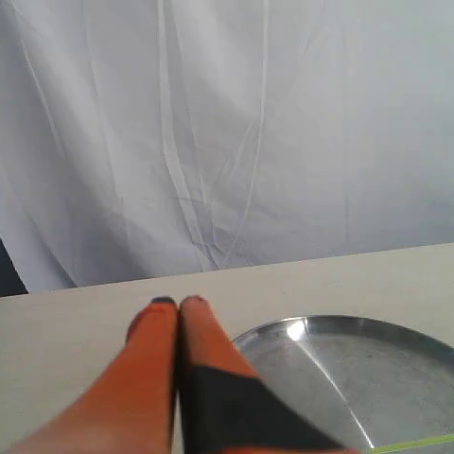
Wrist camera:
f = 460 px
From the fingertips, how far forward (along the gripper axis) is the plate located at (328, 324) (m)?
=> 0.341 meters
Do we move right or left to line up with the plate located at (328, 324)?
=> Right
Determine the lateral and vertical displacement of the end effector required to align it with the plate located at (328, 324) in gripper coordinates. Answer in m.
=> Right by 0.168 meters, down by 0.235 meters
